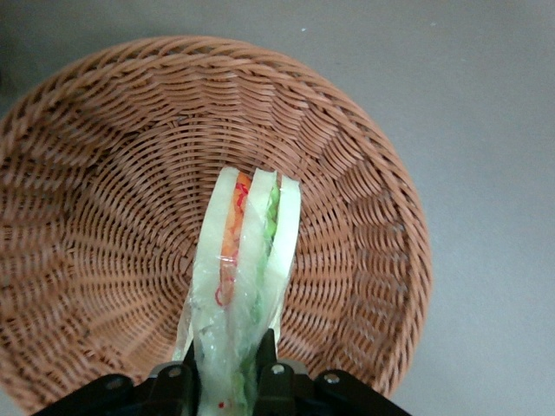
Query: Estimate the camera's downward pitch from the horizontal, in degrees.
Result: 81
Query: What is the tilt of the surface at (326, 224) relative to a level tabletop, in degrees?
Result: 11
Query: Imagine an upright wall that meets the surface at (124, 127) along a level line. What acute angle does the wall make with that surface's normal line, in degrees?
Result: 60
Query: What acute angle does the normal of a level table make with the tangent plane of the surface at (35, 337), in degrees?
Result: 35
